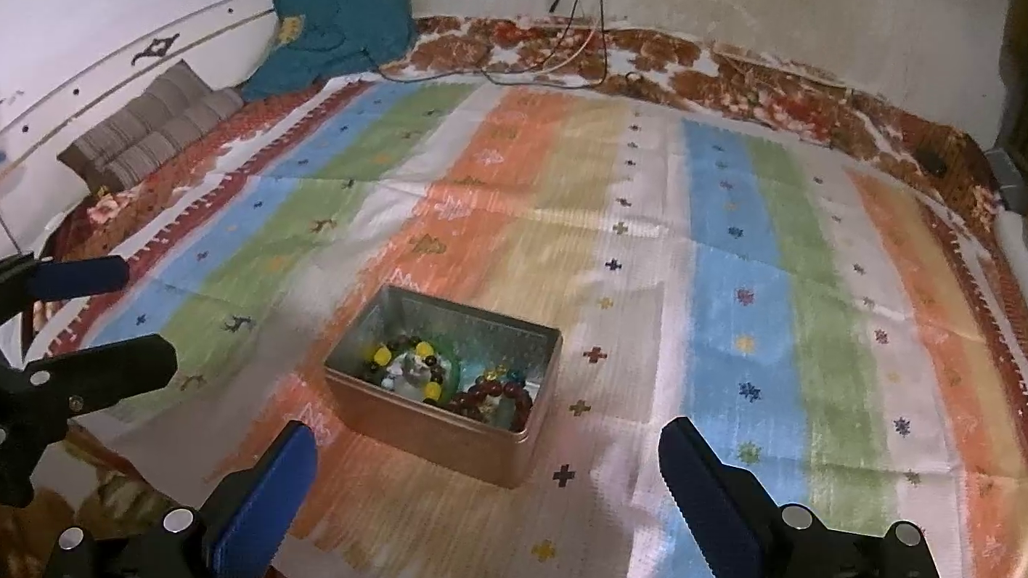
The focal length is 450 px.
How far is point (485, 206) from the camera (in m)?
0.505
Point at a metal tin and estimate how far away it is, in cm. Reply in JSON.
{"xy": [490, 454], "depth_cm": 25.8}
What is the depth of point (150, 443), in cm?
27.0
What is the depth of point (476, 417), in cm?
31.6
